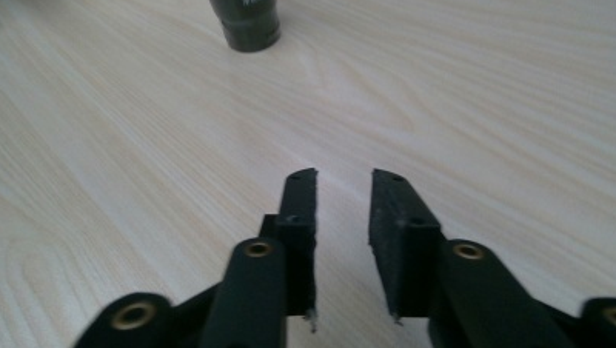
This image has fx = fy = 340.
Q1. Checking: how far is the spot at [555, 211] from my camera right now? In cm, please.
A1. 14.2 centimetres

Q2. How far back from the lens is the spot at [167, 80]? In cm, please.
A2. 20.9 centimetres

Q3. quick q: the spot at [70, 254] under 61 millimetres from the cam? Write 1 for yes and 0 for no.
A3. 0

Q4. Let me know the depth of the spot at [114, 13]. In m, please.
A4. 0.256 metres

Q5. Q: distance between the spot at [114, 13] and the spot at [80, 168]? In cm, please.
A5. 14.8 centimetres

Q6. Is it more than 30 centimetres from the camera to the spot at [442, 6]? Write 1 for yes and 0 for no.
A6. 0

